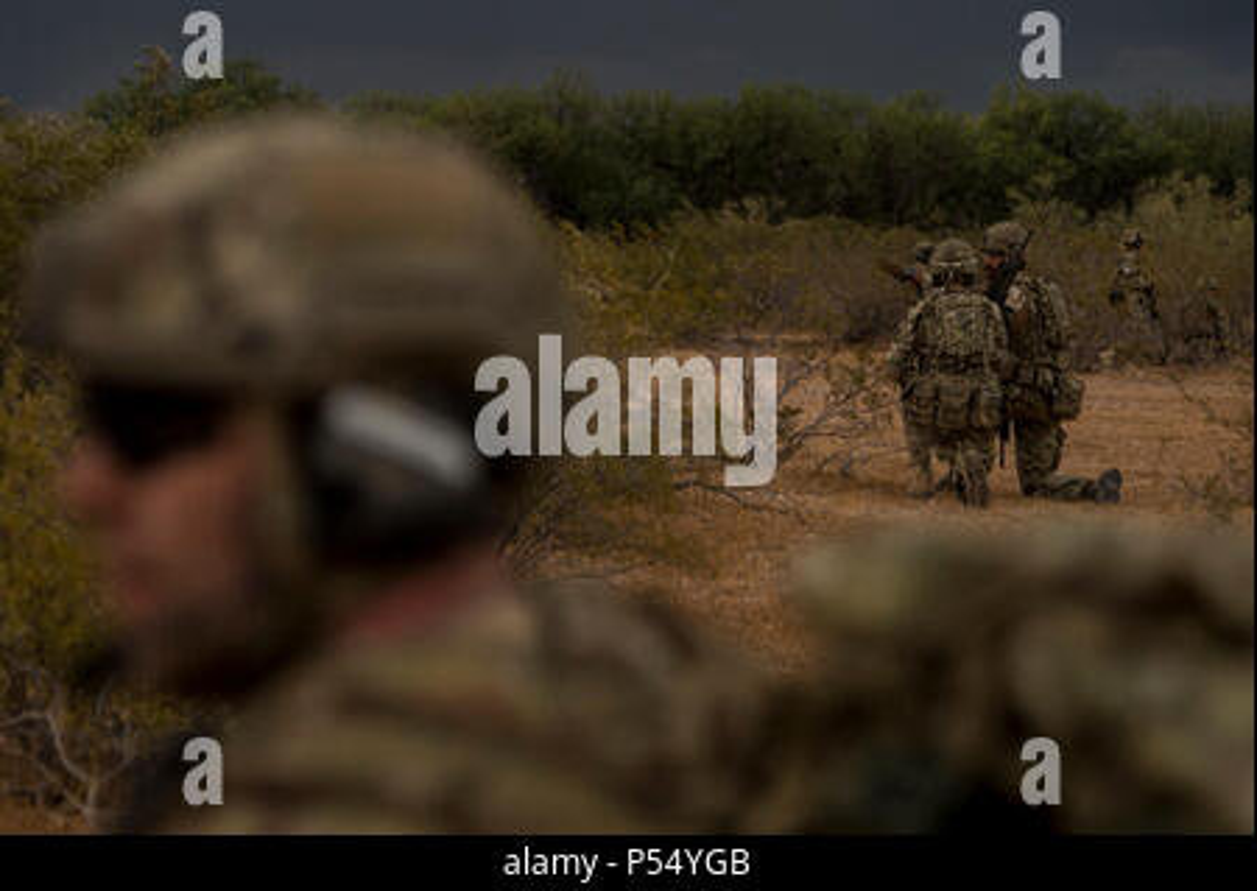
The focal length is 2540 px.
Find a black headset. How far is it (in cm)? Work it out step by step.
Pixel: (392, 476)
Edges: (297, 428), (493, 523)
Apparent size = sqrt((493 - 297)^2 + (523 - 428)^2) = 218 px
True size: about 11.6 cm
Depth = focal length * true size / apparent size = 2540 * 11.6 / 218 = 135.2 cm
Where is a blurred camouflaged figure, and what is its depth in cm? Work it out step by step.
Pixel: (358, 506)
Edges: (146, 171), (565, 830)
Apparent size = sqrt((565 - 146)^2 + (830 - 171)^2) = 781 px
True size: about 42.0 cm
Depth = focal length * true size / apparent size = 2540 * 42.0 / 781 = 136.6 cm
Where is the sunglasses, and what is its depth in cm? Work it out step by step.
Pixel: (152, 420)
Edges: (85, 420), (222, 423)
Apparent size = sqrt((222 - 85)^2 + (423 - 420)^2) = 137 px
True size: about 7.6 cm
Depth = focal length * true size / apparent size = 2540 * 7.6 / 137 = 140.9 cm
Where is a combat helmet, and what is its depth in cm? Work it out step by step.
Pixel: (314, 314)
Edges: (57, 224), (532, 364)
Apparent size = sqrt((532 - 57)^2 + (364 - 224)^2) = 495 px
True size: about 26.7 cm
Depth = focal length * true size / apparent size = 2540 * 26.7 / 495 = 137.0 cm
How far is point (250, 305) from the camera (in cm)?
135.0
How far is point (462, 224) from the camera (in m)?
1.39
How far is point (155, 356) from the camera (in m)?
1.39
